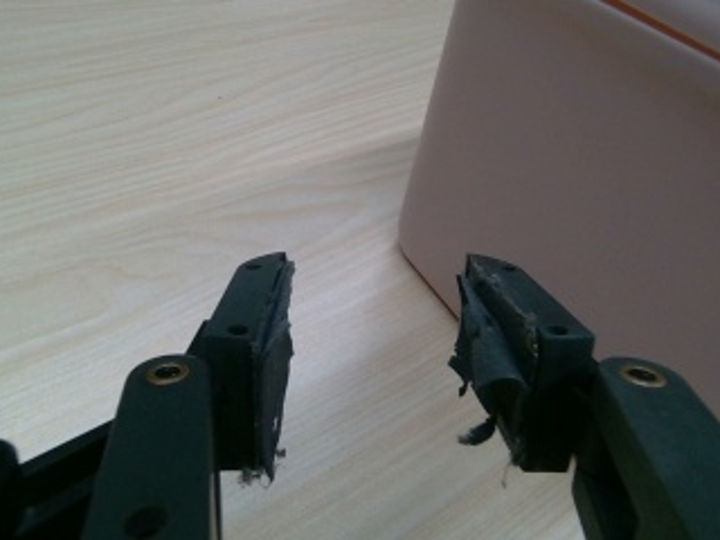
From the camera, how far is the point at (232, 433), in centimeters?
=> Somewhere near 7.4 cm.
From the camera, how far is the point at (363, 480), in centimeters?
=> Somewhere near 16.0 cm.
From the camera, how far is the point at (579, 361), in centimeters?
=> Somewhere near 7.5 cm.
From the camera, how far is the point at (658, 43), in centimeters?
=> Somewhere near 10.4 cm.
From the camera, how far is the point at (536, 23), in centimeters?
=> Somewhere near 12.7 cm.
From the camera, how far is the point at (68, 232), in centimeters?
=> Somewhere near 20.8 cm.
